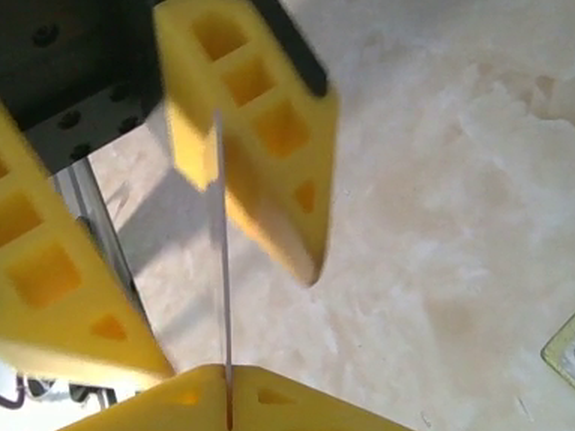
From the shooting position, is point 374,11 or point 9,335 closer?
point 9,335

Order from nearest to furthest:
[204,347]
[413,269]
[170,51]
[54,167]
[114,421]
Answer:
1. [114,421]
2. [170,51]
3. [54,167]
4. [413,269]
5. [204,347]

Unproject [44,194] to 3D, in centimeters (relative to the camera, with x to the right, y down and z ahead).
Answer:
(-4.4, -0.4, 10.3)

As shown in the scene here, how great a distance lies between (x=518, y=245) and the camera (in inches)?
10.77

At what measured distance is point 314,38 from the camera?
44.4 cm

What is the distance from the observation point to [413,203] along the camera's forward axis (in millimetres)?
321

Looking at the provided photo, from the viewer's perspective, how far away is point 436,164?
12.63 inches

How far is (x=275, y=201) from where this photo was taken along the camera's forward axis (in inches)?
4.71

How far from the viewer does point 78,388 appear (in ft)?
1.542

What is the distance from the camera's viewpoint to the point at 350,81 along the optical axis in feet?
1.296

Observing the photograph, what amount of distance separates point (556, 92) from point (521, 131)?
0.077 feet

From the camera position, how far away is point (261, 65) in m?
0.124

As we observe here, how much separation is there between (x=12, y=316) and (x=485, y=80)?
0.927 ft

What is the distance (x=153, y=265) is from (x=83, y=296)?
0.381 meters

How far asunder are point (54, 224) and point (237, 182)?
4.3 cm

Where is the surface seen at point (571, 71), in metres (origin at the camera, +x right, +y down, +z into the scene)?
(0.133, -0.068, 0.288)

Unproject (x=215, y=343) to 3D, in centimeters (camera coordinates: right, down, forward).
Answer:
(-4.8, 8.2, 38.7)

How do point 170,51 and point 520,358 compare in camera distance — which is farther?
point 520,358

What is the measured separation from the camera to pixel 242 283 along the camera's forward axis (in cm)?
39.2

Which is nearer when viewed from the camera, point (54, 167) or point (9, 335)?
point (9, 335)

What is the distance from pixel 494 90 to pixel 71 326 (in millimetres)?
270

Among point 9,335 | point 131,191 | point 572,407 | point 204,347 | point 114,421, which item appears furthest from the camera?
point 131,191

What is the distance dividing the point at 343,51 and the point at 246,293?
0.179 metres
